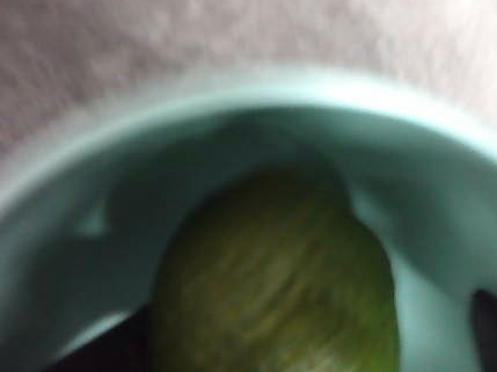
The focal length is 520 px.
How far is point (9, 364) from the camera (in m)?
0.120
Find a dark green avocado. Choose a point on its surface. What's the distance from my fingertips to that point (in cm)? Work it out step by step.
Where the fingertips would meet: pixel (327, 307), depth ≈ 12.3 cm
Dark green avocado: pixel (276, 330), depth ≈ 8.4 cm
Forward = object depth - fingertip depth = 8.4 - 12.3 = -3.9 cm
Right of the fingertips ≈ -0.9 cm
Down from the fingertips ≈ -0.6 cm
Total distance = √(forward² + right² + down²) = √((-3.9)² + (-0.9)² + (-0.6)²) = 4.0 cm
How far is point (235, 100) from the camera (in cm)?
11.5
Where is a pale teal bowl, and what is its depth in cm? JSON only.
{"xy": [293, 100], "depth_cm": 12.3}
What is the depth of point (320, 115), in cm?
12.5
